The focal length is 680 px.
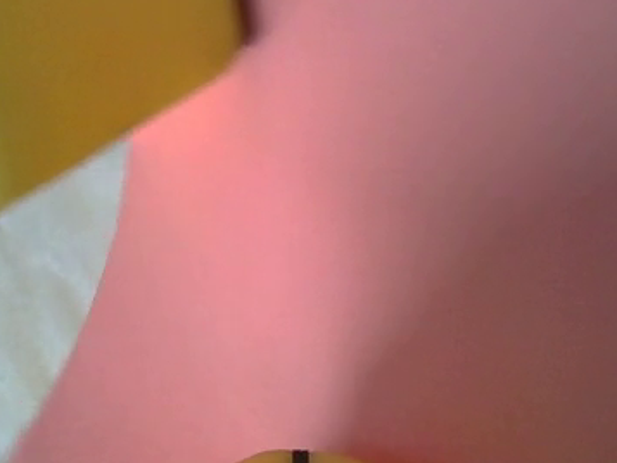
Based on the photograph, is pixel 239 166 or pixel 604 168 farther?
pixel 239 166

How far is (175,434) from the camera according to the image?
0.146 meters

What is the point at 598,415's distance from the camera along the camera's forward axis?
0.069 metres

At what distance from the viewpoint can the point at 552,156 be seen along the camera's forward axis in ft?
0.211

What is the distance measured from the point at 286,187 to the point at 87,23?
0.033 metres

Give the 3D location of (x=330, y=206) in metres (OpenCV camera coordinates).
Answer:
(0.003, -0.003, 0.088)

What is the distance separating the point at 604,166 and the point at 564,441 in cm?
3.1

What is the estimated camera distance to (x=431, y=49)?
7.0cm

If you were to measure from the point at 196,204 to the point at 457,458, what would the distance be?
56 millimetres

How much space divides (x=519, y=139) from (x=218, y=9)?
0.138 ft

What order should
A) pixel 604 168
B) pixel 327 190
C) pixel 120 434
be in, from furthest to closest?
pixel 120 434, pixel 327 190, pixel 604 168

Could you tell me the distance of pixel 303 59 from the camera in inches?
3.29

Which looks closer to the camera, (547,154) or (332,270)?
(547,154)

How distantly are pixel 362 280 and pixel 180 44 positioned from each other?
0.122ft

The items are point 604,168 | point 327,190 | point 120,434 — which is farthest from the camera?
point 120,434

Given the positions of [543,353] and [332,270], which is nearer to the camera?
[543,353]

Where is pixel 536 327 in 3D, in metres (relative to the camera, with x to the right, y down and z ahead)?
(0.024, 0.010, 0.071)

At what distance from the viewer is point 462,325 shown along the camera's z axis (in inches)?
3.09

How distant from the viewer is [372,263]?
0.086 meters

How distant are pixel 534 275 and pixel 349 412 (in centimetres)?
4.0

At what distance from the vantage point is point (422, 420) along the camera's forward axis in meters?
0.088

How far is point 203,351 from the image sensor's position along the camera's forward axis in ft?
0.410

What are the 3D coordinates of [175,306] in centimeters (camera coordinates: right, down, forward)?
(-2.5, 1.4, 12.7)
